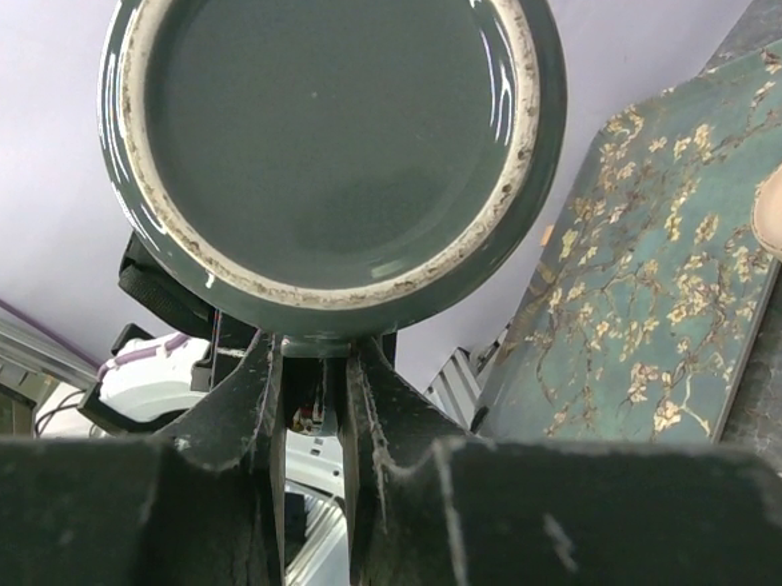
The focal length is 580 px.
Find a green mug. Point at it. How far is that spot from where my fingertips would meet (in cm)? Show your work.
Where the fingertips would meet: pixel (317, 332), depth ≈ 15.0 cm
Green mug: pixel (332, 82), depth ≈ 10.4 cm
Ahead = object depth - fingertip depth = 10.4 - 15.0 = -4.6 cm
Right of the fingertips ≈ 0.3 cm
Down from the fingertips ≈ -5.0 cm
Distance = √(ahead² + right² + down²) = √((-4.6)² + 0.3² + (-5.0)²) = 6.8 cm
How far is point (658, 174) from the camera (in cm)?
61.5
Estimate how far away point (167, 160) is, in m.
0.107
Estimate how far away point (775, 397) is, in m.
0.392
